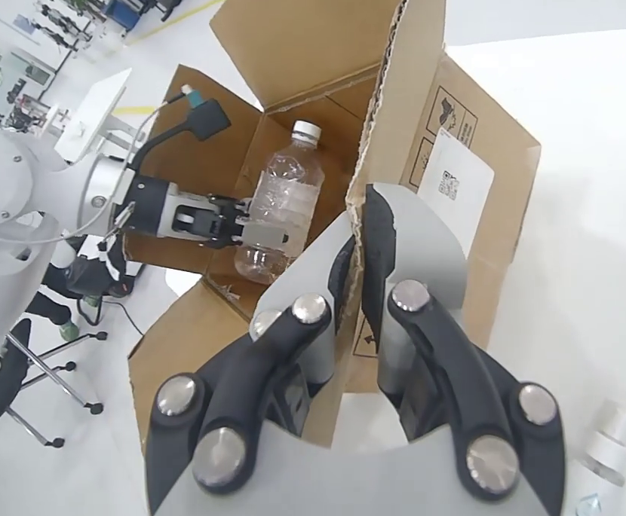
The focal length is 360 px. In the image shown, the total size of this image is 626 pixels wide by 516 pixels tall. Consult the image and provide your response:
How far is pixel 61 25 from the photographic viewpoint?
5.77 meters

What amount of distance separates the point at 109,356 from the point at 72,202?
2222 mm

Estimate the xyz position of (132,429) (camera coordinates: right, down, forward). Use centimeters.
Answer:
(-83.2, 78.7, 188.3)

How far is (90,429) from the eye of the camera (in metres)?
2.13

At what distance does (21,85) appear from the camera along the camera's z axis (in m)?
6.13

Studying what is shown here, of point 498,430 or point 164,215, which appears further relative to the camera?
point 164,215

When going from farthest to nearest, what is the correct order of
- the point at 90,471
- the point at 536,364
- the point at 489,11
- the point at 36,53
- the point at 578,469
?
the point at 36,53 → the point at 90,471 → the point at 489,11 → the point at 536,364 → the point at 578,469

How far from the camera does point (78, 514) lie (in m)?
1.97

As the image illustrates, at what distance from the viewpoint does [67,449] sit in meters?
2.23

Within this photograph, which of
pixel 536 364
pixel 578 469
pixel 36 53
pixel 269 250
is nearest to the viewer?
pixel 578 469

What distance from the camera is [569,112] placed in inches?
14.24

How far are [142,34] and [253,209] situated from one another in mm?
6012

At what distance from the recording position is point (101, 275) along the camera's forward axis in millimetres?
2221

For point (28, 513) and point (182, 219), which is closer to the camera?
point (182, 219)

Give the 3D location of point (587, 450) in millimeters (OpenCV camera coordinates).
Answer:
(216, 156, 269)

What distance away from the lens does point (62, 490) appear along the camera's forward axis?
2.13 m

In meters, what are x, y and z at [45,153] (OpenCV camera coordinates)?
(-0.228, -0.090, 0.326)

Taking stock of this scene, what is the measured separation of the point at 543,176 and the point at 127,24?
22.902 ft

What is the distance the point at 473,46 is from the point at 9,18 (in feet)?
26.50

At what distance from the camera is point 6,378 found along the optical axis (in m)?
1.93

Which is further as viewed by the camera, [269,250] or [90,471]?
[90,471]

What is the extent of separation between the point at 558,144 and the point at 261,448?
44.2 cm

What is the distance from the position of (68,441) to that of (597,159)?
275.8cm
